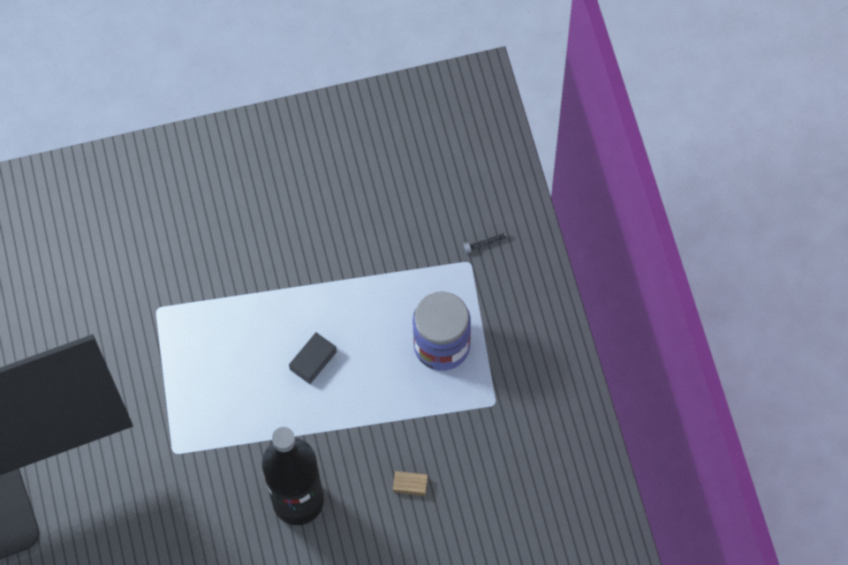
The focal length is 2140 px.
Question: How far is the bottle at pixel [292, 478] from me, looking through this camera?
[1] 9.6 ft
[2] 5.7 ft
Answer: [1] 9.6 ft

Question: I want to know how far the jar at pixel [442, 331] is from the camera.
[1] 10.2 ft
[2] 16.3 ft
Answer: [1] 10.2 ft

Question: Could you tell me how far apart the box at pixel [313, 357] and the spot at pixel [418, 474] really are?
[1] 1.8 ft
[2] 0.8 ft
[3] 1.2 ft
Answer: [2] 0.8 ft

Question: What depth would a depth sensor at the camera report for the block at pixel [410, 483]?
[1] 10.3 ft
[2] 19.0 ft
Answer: [1] 10.3 ft

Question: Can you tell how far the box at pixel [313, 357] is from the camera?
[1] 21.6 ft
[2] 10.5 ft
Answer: [2] 10.5 ft

